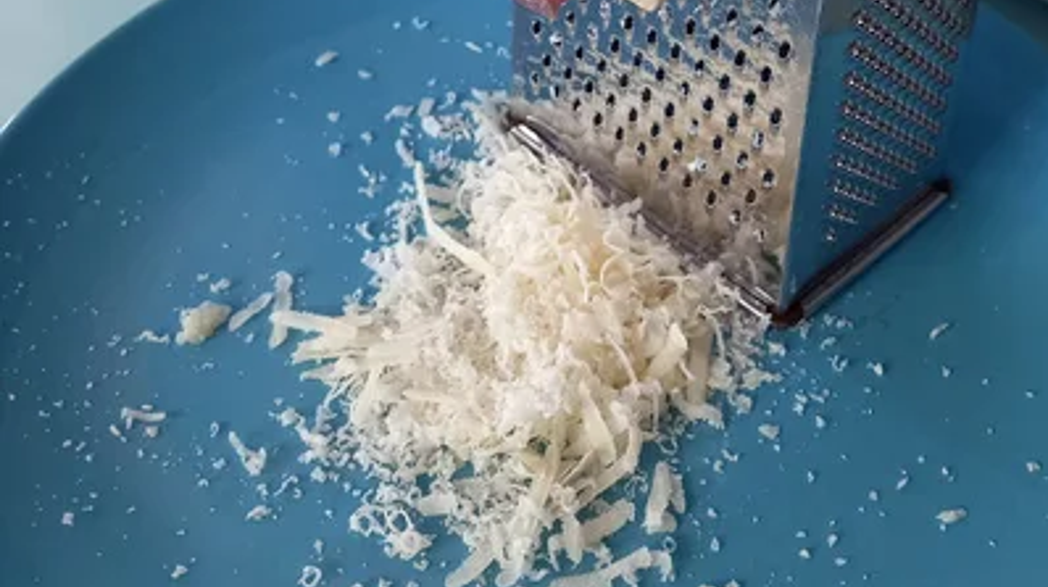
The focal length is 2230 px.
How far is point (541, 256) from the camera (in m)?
0.382
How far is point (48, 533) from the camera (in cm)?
35.1
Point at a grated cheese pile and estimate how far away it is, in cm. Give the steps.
Location: (520, 377)
Endpoints: (414, 556), (609, 209)
Apparent span = √((609 - 414)² + (556 - 209)²) = 398 px
Actual span ≈ 6.7 cm
Distance = focal length · actual span / apparent span = 2230 · 6.7 / 398 = 37.5 cm
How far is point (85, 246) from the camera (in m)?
0.402
